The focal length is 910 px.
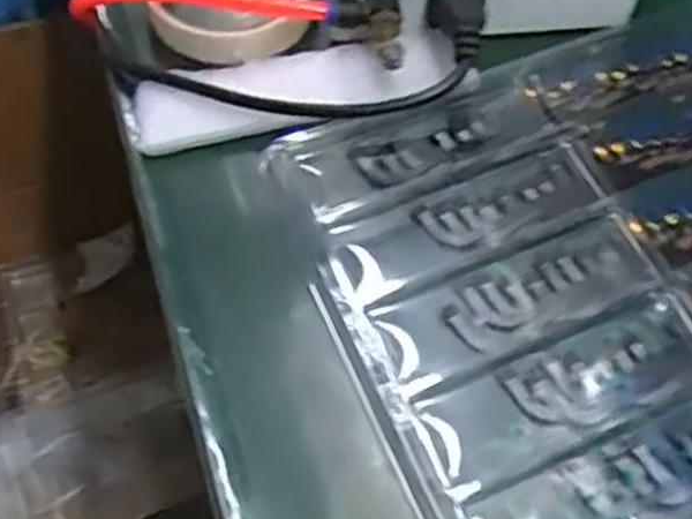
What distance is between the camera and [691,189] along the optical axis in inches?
16.07

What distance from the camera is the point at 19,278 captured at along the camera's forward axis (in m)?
0.957

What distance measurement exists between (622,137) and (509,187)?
6.4 centimetres

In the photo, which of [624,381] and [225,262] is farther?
[225,262]

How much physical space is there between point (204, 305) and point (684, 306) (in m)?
0.200

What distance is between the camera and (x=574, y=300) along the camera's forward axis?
0.376 meters

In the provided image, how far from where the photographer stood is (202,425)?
1.164 ft

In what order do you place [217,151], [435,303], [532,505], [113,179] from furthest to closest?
[113,179] → [217,151] → [435,303] → [532,505]

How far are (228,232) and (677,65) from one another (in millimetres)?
241

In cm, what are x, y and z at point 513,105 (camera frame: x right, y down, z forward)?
(8.1, -7.5, 43.0)

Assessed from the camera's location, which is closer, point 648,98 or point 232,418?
point 232,418

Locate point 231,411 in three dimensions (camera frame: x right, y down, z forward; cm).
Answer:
(-4.4, 5.8, 35.8)

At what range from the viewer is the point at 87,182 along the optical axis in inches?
34.70

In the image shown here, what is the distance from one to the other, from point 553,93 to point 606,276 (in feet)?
0.334

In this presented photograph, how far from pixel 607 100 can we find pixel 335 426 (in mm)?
207

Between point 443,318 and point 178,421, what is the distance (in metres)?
0.512

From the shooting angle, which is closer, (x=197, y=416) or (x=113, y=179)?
(x=197, y=416)

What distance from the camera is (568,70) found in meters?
0.435

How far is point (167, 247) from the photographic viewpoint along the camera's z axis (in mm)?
398

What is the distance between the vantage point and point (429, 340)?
0.369m

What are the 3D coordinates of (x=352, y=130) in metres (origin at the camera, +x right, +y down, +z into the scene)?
(0.003, -0.059, 0.412)

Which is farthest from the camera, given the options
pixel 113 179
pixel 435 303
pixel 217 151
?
pixel 113 179

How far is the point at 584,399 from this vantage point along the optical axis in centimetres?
35.6
